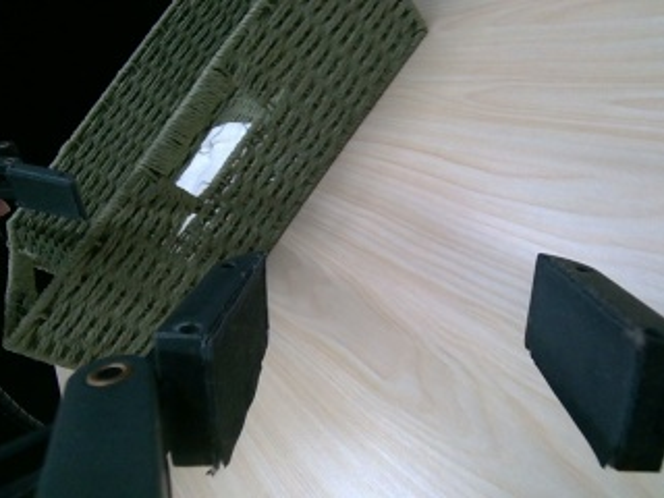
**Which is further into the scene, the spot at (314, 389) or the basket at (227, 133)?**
The basket at (227, 133)

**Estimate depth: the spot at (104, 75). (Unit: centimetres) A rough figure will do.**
Roughly 98cm

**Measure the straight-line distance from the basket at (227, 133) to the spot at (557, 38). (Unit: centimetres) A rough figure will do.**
Roughly 31cm

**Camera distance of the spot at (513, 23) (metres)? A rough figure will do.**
Roughly 0.32m

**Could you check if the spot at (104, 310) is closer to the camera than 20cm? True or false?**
False

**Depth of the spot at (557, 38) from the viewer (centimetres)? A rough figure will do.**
Roughly 28cm

